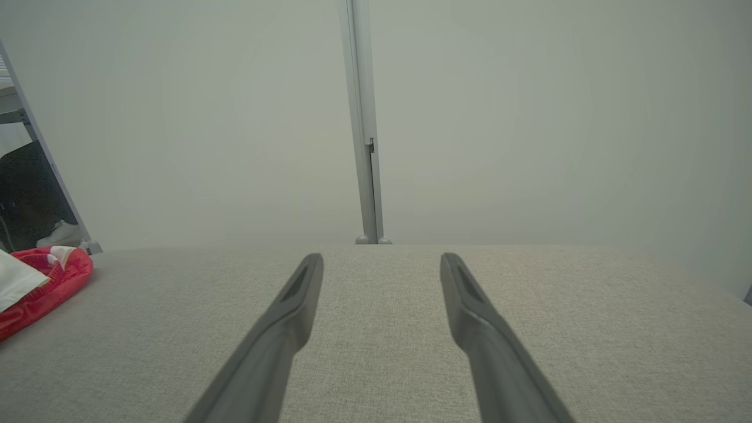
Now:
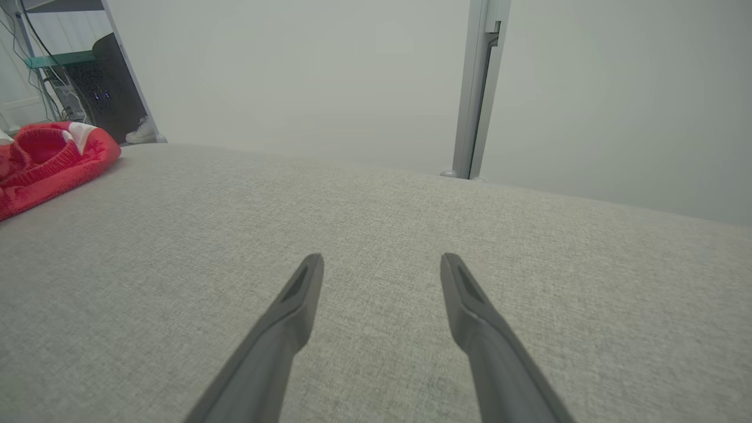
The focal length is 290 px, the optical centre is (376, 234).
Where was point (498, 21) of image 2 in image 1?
[371, 138]
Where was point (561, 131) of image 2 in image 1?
[428, 200]
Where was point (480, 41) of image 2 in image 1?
[363, 149]
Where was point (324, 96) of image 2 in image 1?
[254, 193]
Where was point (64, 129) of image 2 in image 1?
[48, 253]
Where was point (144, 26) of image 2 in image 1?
[79, 148]
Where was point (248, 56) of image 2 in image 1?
[184, 168]
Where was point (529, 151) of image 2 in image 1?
[412, 215]
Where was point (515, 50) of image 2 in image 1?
[386, 154]
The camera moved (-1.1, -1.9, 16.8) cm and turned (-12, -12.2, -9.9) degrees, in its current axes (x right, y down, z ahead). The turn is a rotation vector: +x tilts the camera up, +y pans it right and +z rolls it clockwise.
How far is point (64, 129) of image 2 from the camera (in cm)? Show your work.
In image 1: (48, 253)
Lens distortion: too large to triangulate
Depth by eye ≈ 33.2 cm
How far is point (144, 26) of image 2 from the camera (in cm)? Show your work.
In image 1: (79, 148)
Lens distortion: too large to triangulate
Depth by eye ≈ 74.4 cm
